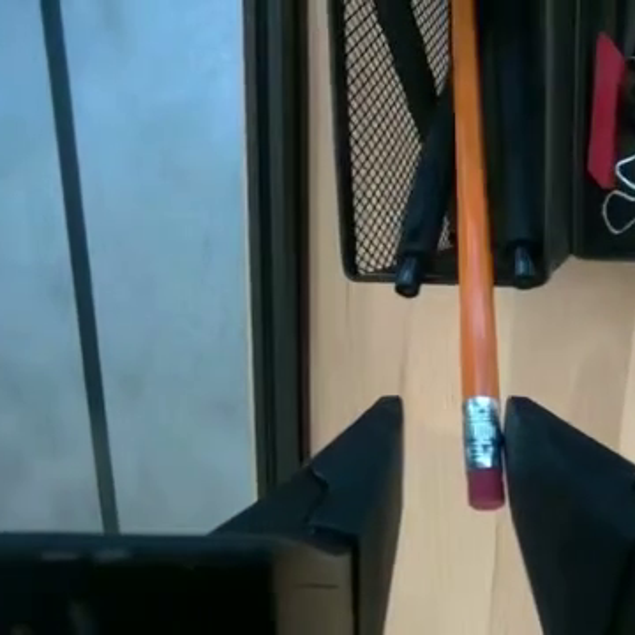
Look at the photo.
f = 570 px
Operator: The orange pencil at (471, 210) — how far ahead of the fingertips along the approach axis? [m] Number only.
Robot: 0.022
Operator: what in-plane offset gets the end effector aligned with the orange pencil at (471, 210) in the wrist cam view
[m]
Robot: right 0.004, then up 0.037
